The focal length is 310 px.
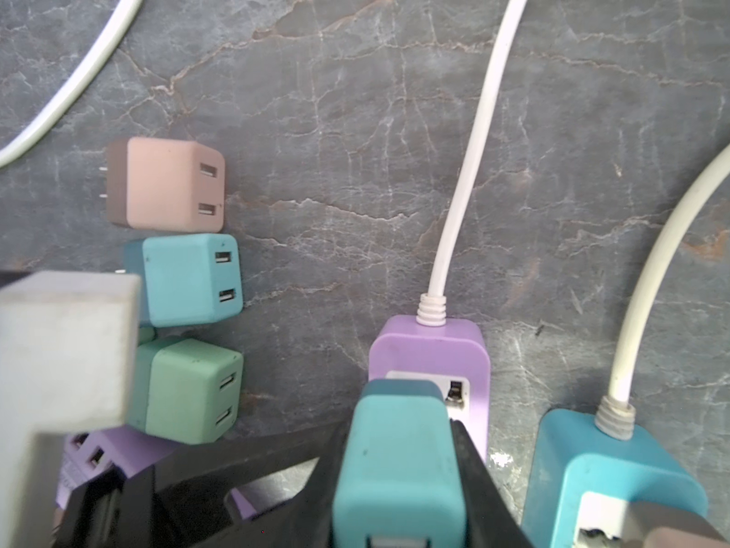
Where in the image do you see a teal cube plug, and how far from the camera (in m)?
[399,455], 0.066 m

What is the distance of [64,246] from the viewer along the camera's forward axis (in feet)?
0.680

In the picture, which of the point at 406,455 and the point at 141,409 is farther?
the point at 141,409

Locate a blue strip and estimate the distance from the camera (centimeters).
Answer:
(607,474), 10.8 centimeters

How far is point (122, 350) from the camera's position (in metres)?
0.071

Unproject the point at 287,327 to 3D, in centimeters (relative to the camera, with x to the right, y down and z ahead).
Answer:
(-4.0, 2.6, 17.2)

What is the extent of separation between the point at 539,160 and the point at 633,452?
118 millimetres

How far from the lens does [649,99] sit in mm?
118

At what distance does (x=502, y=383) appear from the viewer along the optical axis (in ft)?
0.473

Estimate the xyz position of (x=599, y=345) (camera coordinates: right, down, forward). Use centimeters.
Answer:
(10.8, 3.0, 13.1)

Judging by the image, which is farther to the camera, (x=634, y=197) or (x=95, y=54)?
(x=95, y=54)

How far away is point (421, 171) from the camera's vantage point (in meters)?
0.146

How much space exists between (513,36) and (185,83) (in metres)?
0.170

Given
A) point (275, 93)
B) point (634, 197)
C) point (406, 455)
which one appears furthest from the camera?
point (275, 93)

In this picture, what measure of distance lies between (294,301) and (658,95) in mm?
190

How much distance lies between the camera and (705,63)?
112 mm

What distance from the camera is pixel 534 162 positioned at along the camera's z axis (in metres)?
0.132

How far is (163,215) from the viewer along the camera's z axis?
0.155 metres

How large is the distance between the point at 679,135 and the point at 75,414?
0.213m
